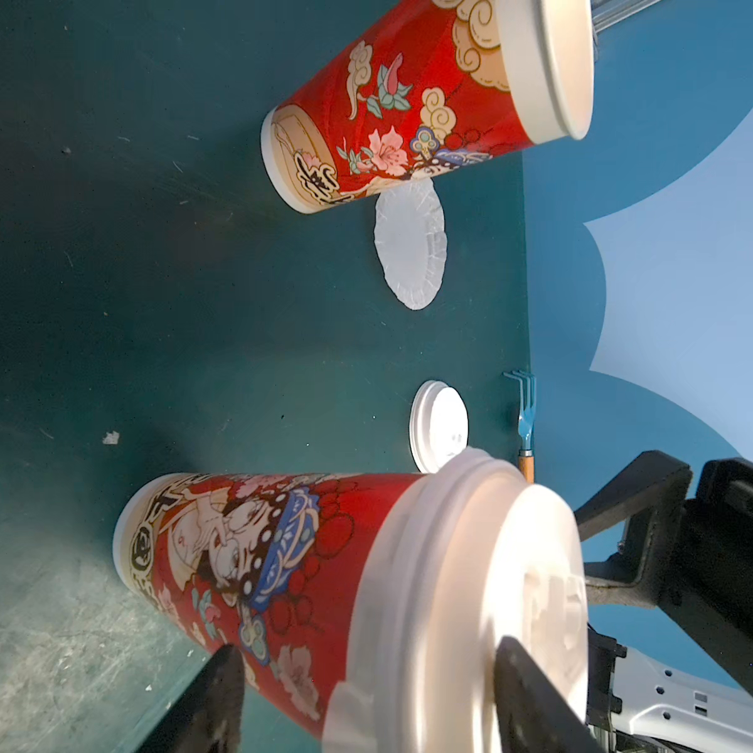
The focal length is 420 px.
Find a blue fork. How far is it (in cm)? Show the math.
Pixel: (528, 393)
Edge pixels: (518, 369), (534, 467)
Size in the image = √((534 - 518)² + (467 - 369)²) = 99 px
Real size ≈ 13.5 cm
Depth = focal length · real size / size in the image = 420 · 13.5 / 99 = 57.3 cm
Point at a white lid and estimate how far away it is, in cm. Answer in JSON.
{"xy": [440, 411], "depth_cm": 40.5}
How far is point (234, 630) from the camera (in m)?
0.126
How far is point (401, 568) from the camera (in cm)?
8.9
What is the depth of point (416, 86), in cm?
18.8
